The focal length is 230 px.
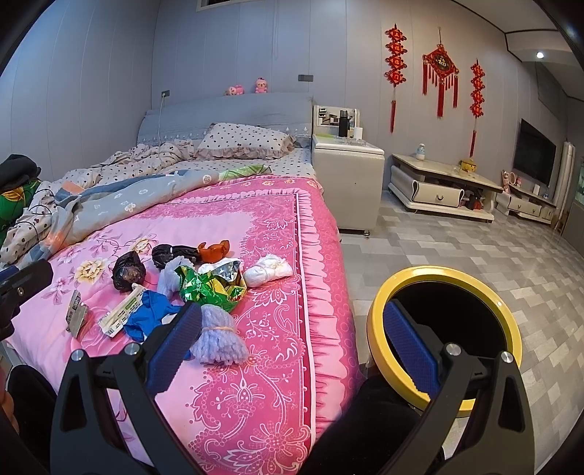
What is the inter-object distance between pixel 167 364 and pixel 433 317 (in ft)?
1.429

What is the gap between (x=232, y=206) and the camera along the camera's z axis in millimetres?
678

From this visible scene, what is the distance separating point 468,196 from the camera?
187.4 cm

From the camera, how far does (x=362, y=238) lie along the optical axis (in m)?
1.514

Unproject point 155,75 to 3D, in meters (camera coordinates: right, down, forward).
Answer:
(-1.747, -2.049, 1.881)

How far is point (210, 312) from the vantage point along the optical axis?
223mm

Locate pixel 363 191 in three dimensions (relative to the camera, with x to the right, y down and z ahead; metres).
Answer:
(0.452, -0.295, 1.372)

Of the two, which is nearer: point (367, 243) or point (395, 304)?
point (395, 304)

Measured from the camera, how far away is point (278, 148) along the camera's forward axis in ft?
5.308

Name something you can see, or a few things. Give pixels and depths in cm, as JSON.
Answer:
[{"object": "yellow-rimmed bin", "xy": [444, 278], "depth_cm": 33.6}]

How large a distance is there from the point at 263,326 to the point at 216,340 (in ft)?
0.267

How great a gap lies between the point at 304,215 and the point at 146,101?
2846 millimetres

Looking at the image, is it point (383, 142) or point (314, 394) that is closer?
point (314, 394)

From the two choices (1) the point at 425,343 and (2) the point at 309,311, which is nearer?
(1) the point at 425,343

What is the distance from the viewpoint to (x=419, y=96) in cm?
188.4

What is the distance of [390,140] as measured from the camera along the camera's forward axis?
220.5 cm

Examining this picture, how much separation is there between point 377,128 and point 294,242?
7.449 ft

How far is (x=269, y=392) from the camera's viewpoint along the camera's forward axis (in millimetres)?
193
